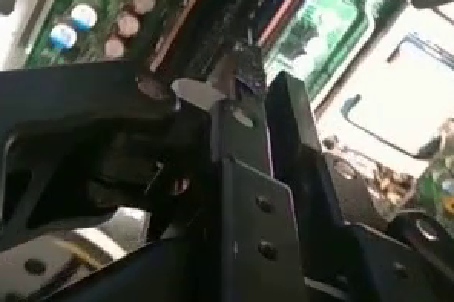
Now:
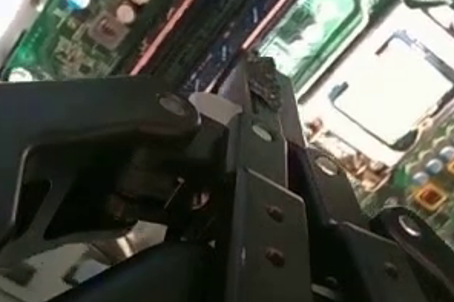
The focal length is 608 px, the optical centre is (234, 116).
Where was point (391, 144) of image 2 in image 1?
[414, 154]
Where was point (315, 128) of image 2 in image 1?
[331, 143]
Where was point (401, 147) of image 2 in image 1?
[425, 156]
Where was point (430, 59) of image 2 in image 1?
[446, 60]
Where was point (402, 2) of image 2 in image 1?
[409, 3]
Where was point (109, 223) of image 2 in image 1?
on the gripper
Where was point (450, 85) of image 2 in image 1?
out of view
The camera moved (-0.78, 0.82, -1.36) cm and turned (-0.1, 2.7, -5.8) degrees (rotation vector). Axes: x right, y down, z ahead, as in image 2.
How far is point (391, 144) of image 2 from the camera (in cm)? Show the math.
Same point in image 1: (414, 154)
Lens distortion: small
With the camera's turn undone = (414, 154) rotated by (0.1, -2.7, 5.8) degrees = (379, 169)
Shift in y = 169 - 144 = 25 px
Pixels from centre = 169 - 116 = 53 px
Depth = (focal length × move down - pixels from centre × move ahead) / shift = (608 × 0.82 - 53 × (-1.36)) / 25 = (498.56 - (-72.08)) / 25 = 570.64 / 25 = 22.8 cm
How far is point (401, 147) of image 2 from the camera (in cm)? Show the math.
Same point in image 1: (425, 156)
Lens distortion: small
With the camera's turn undone = (425, 156) rotated by (0.1, -2.7, 5.8) degrees = (389, 172)
Shift in y = 172 - 147 = 25 px
Pixels from centre = 172 - 116 = 56 px
Depth = (focal length × move down - pixels from centre × move ahead) / shift = (608 × 0.82 - 56 × (-1.36)) / 25 = (498.56 - (-76.16)) / 25 = 574.72 / 25 = 23.0 cm
